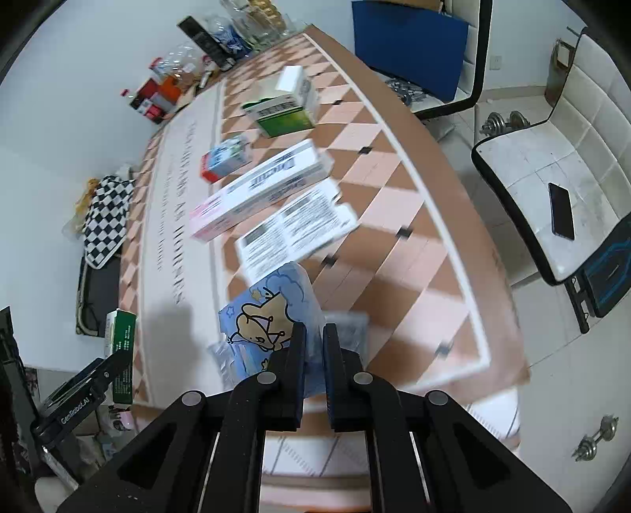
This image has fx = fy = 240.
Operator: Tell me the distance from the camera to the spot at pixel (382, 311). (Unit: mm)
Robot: ~210 mm
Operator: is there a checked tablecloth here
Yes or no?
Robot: yes
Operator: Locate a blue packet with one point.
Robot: (268, 308)
